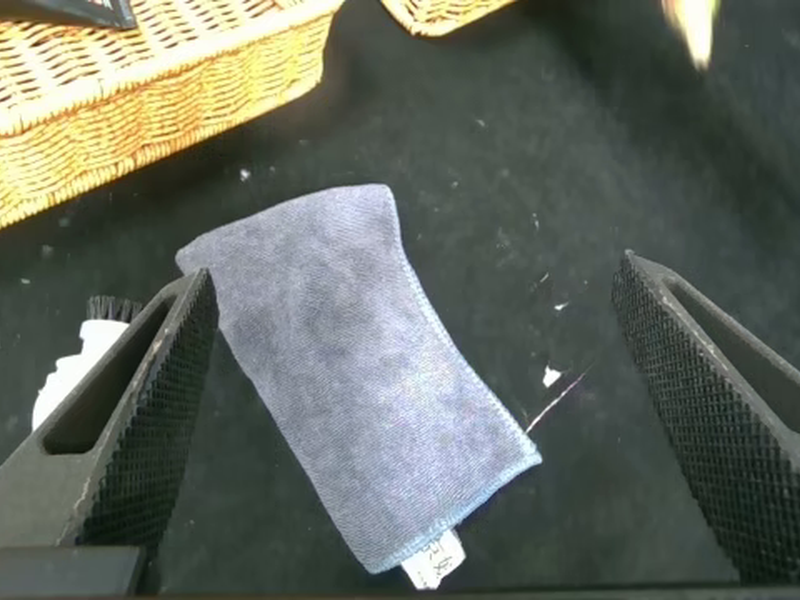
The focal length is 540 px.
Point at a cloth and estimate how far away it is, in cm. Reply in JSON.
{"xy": [409, 442], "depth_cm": 24.3}
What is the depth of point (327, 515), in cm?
24.5
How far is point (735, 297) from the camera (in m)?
0.362
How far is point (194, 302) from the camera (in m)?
0.108
